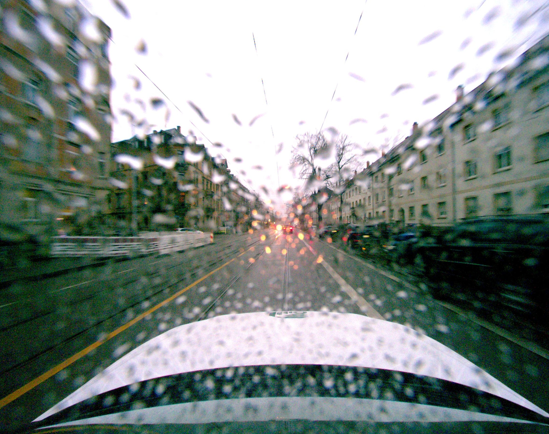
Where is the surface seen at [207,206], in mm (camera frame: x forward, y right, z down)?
(48895, -13806, -2099)

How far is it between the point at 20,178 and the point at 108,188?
20.0 ft

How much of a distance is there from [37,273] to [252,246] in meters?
11.2

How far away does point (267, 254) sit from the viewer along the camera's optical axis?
12321mm

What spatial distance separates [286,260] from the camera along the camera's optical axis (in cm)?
1029

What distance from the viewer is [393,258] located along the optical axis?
9149 mm

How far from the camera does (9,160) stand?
15183mm

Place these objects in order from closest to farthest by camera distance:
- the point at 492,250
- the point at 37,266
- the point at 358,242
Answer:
1. the point at 492,250
2. the point at 37,266
3. the point at 358,242

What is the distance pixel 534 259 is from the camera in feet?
11.5

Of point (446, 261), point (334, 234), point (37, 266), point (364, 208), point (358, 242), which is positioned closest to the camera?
point (446, 261)

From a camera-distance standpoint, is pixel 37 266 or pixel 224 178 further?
pixel 224 178

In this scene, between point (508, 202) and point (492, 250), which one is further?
point (508, 202)

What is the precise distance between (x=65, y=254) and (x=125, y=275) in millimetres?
2672

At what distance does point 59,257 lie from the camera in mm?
11298

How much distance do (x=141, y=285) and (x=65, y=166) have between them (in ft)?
41.8

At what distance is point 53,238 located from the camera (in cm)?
1124

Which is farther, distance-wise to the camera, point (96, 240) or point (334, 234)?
point (334, 234)

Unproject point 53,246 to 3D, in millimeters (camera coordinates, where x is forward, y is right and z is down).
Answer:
(11227, -10225, 1385)

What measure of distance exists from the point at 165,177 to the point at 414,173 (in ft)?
93.6

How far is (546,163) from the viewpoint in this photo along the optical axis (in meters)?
12.6

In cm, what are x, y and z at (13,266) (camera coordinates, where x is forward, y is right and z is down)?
(1020, -1091, 205)

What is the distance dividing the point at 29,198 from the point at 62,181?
2.17 metres

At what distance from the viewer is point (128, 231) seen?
12795 mm
